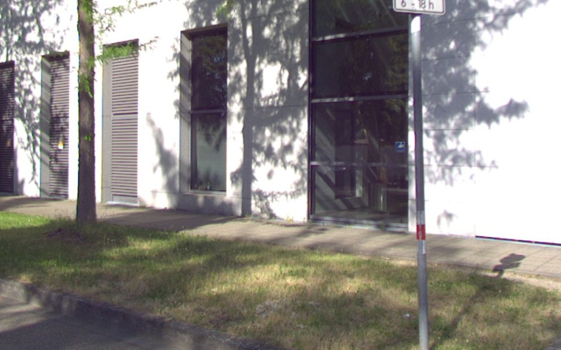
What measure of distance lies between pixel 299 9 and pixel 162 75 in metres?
4.15

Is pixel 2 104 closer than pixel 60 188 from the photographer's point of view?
No

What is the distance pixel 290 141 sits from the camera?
475 inches

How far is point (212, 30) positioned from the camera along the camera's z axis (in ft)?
44.8

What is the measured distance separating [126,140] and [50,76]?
13.6ft

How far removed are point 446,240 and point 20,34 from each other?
14721 mm

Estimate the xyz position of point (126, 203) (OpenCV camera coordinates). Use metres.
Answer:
(-4.08, 0.74, 15.56)

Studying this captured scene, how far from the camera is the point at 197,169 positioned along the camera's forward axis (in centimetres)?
1438

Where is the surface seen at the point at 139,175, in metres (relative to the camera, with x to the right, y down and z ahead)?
(-3.57, 0.02, 14.78)

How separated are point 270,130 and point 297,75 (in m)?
1.24

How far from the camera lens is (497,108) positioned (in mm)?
9713

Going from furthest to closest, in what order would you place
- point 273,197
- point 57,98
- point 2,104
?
1. point 2,104
2. point 57,98
3. point 273,197

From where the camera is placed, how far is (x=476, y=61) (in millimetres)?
9860

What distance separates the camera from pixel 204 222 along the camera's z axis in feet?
38.5

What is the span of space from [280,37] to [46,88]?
29.3ft

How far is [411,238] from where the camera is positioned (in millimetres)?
9600

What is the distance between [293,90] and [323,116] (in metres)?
0.84

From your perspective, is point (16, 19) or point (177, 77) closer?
point (177, 77)

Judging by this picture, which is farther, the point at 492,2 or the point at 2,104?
the point at 2,104

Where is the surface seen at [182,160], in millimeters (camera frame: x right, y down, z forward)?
(-2343, -336, 14031)

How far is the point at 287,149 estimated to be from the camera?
1211 centimetres

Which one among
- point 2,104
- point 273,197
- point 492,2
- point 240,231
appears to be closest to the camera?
point 492,2

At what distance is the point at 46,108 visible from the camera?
57.6 feet
